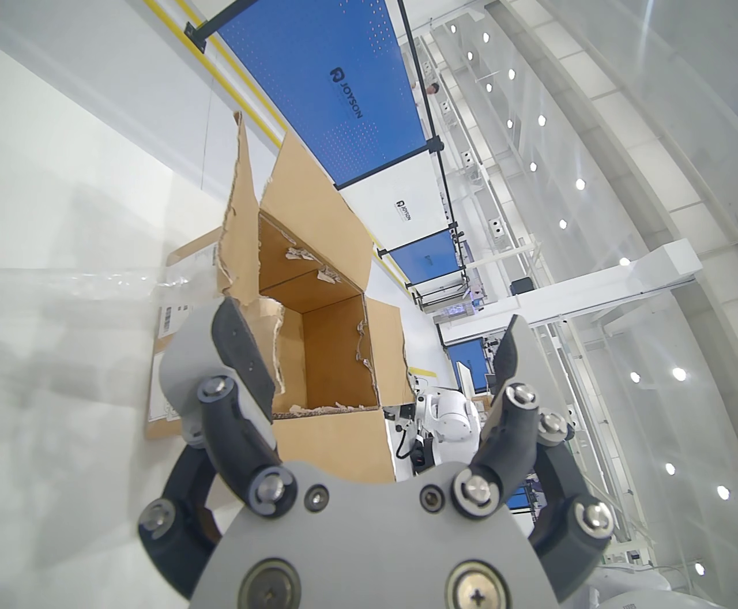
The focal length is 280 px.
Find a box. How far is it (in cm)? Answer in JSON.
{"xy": [293, 259], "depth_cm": 43.1}
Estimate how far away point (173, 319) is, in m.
0.325
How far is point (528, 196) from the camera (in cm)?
758.1
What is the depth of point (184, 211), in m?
0.415
